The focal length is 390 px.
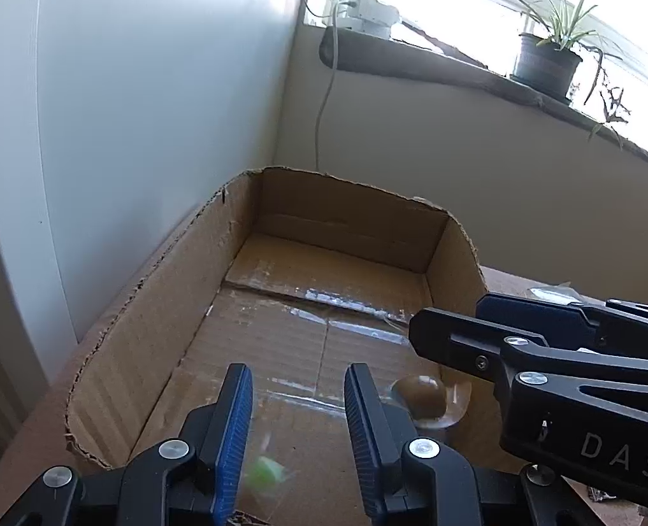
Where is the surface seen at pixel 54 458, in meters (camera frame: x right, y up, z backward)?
(-0.123, -0.090, -0.132)

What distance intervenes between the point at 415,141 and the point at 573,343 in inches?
24.61

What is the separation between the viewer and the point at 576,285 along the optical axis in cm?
81.2

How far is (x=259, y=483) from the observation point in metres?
0.15

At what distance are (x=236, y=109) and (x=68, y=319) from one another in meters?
0.33

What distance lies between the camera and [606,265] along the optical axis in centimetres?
77.8

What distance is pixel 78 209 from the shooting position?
179 mm

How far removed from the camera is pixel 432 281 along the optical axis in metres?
0.31

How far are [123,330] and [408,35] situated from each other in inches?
46.56

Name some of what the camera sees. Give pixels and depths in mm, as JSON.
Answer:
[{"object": "small green wrapped sweet", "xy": [267, 470], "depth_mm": 156}, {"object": "shallow open cardboard box", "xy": [152, 323], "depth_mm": 166}, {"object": "white panel", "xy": [152, 42], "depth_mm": 203}, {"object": "potted plant", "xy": [548, 62], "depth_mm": 615}]

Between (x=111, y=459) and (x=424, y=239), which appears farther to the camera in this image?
(x=424, y=239)

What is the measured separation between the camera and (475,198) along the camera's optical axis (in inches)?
28.95

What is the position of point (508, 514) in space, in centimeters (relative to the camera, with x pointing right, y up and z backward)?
(3.9, -5.1, -6.2)

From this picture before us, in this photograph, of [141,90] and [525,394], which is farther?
[141,90]

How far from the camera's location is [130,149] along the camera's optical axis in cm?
22.1

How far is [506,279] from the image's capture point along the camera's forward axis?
358mm

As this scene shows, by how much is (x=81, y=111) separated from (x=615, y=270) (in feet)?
3.48

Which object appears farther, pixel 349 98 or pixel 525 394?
pixel 349 98
